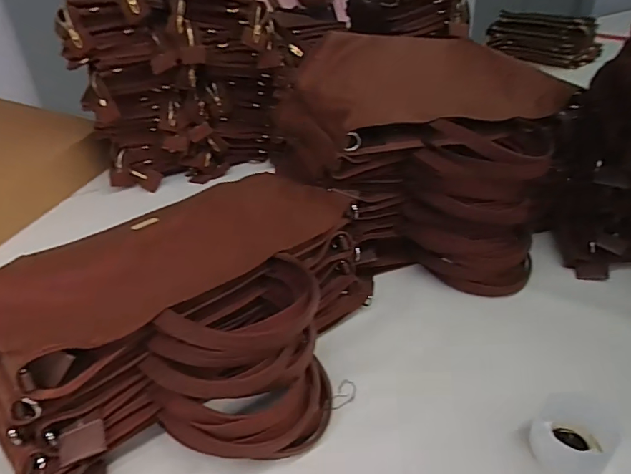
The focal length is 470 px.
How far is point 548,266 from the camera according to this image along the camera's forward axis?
595 millimetres

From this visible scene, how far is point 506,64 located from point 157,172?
60.8 centimetres

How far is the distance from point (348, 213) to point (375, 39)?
0.303 m

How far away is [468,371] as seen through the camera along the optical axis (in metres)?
0.497

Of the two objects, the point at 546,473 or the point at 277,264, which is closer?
the point at 546,473

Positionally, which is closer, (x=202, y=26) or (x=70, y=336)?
(x=70, y=336)

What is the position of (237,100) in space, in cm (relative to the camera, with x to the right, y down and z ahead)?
(-14.9, -25.9, 89.3)

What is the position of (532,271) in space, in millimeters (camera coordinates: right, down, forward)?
(270, 43, 584)

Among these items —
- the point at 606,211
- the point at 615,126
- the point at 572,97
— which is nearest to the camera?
the point at 615,126

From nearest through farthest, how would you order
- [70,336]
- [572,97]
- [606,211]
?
[70,336] → [606,211] → [572,97]

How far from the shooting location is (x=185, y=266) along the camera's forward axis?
479mm

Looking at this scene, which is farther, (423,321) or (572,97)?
(572,97)

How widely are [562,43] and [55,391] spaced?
4.524 feet

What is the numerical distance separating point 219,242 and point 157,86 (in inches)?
17.32

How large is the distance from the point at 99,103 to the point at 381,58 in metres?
0.484

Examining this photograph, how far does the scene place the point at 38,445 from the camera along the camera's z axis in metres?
0.372

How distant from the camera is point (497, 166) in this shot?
0.512 meters

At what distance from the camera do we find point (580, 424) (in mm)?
398

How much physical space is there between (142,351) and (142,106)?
559 mm

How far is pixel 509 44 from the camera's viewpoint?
1.354m

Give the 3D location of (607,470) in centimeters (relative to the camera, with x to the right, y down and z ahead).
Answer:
(23.0, 18.4, 37.1)

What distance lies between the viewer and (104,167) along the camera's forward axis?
0.900 meters

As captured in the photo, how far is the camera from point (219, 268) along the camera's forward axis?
47.0 cm
